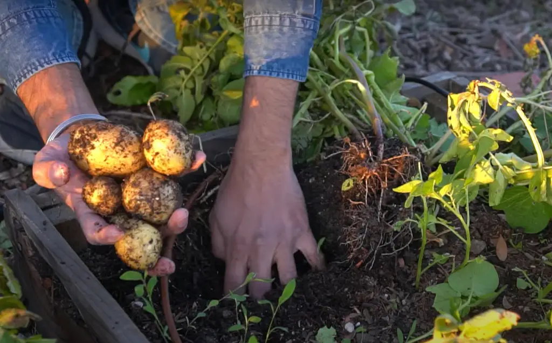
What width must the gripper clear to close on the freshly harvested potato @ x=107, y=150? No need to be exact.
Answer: about 5 cm
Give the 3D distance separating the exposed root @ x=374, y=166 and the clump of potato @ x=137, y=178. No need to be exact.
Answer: about 24 cm
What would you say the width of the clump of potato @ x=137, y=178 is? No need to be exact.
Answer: about 10 cm
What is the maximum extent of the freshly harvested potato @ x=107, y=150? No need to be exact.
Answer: about 7 cm
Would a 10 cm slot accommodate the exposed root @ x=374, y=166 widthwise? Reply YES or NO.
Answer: YES
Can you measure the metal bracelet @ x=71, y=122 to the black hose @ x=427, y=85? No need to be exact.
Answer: about 49 cm
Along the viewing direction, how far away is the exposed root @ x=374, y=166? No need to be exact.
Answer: about 87 cm
